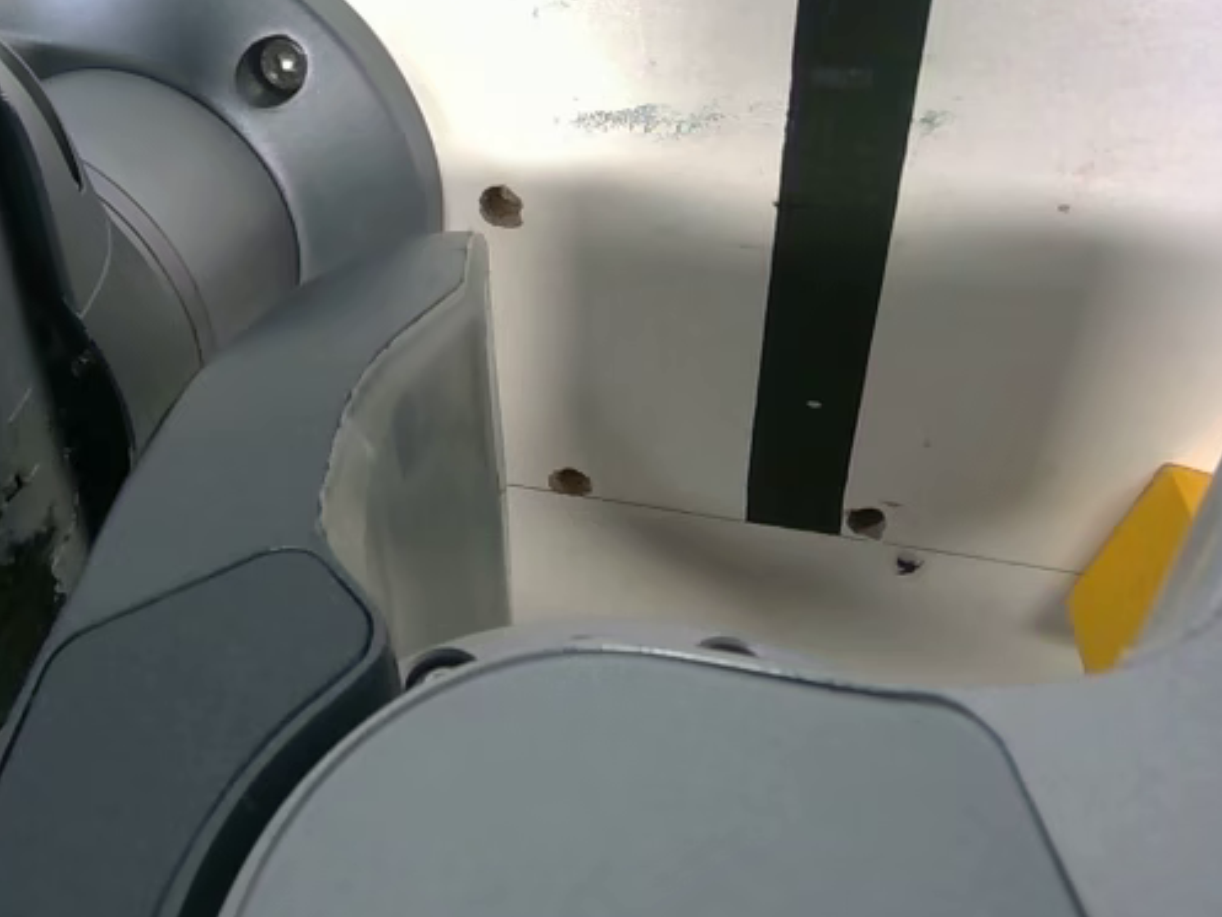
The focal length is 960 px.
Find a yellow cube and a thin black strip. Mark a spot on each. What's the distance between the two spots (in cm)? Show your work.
Yellow cube: at (1137, 564), depth ≈ 17.9 cm
Thin black strip: at (856, 133), depth ≈ 16.2 cm
Gap in the image plane ≈ 9.8 cm
Depth gap = 17.9 - 16.2 = 1.7 cm
Straight-line distance = sqrt(gap in the image plane^2 + depth gap^2) = sqrt(9.8^2 + 1.7^2) = 9.9 cm
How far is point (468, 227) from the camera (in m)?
0.194
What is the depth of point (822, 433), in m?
0.197
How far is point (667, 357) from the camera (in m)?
0.197
